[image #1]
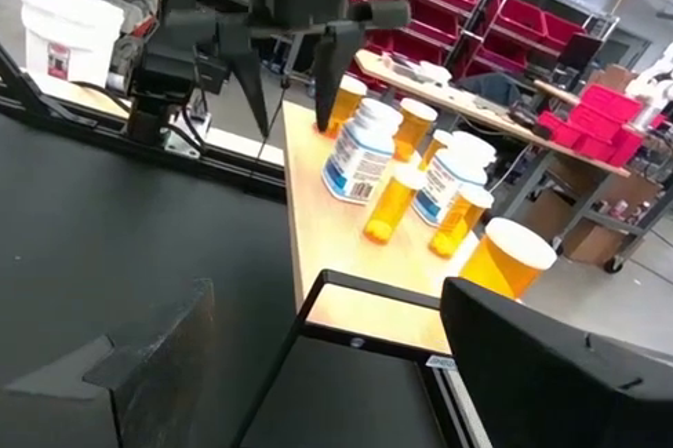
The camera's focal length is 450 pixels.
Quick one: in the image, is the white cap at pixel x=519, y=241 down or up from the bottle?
Down.
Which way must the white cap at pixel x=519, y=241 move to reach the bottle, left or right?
Left.
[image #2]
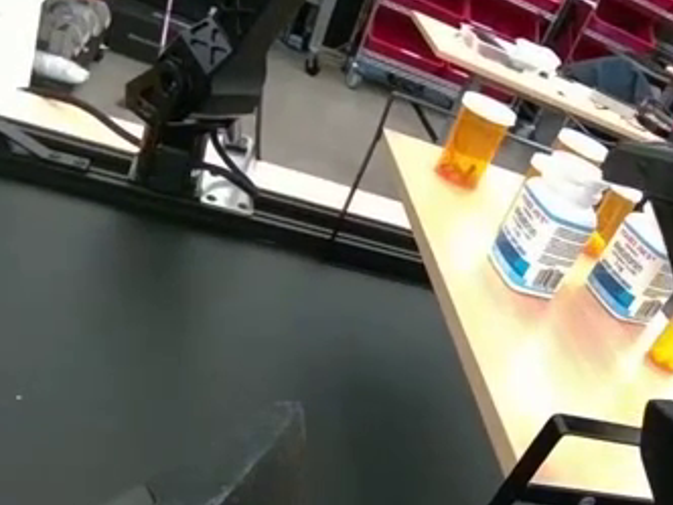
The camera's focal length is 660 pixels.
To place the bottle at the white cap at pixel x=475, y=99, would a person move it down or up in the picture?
Up.
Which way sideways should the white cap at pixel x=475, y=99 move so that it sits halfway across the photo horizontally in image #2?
Left.
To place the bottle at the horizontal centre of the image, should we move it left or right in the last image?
Left.
